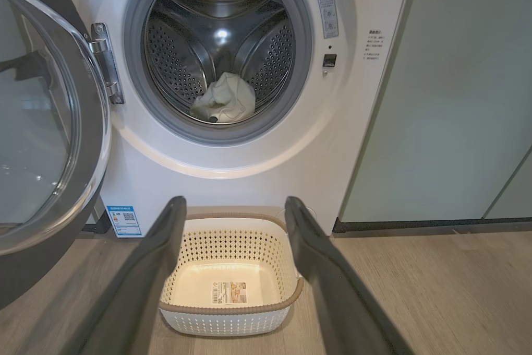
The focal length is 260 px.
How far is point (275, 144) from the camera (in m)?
0.56
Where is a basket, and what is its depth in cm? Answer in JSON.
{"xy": [234, 282], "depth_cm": 62.6}
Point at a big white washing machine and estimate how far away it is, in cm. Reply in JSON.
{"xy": [348, 21], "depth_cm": 41.7}
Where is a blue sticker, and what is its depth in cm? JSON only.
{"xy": [120, 213], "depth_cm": 66.7}
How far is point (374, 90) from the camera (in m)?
0.47
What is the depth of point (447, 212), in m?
0.68
